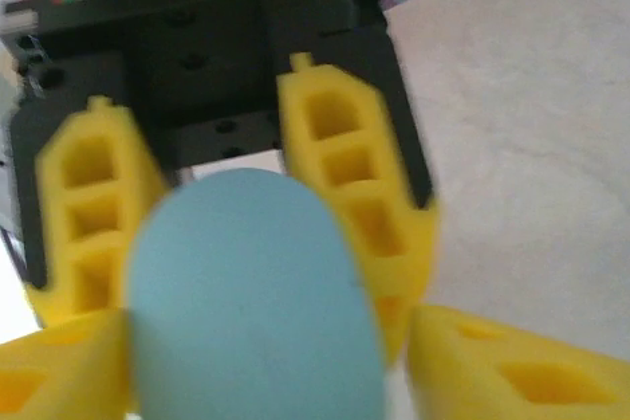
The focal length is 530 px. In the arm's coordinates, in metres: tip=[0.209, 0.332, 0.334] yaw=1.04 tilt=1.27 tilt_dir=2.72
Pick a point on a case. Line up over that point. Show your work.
Case: at (255, 322)
Where the gripper would land: (270, 334)
Gap right in the image ≈ 0.002 m
Gap up in the image ≈ -0.003 m
Image right, in the arm's axes = (cos(yaw), sin(yaw)) = (cos(1.04), sin(1.04)) = (0.506, 0.862)
Image up, in the arm's axes = (-sin(yaw), cos(yaw)) = (-0.862, 0.506)
Move = gap right × image right + gap up × image up = 0.002 × (0.506, 0.862) + (-0.003) × (-0.862, 0.506) = (0.004, 0.000) m
New position = tip + move = (0.209, 0.332) + (0.004, 0.000) = (0.213, 0.332) m
Length of the move = √(0.004² + 0.000²) = 0.004 m
Already lined up (within 0.02 m)? 0.004 < 0.02, so yes
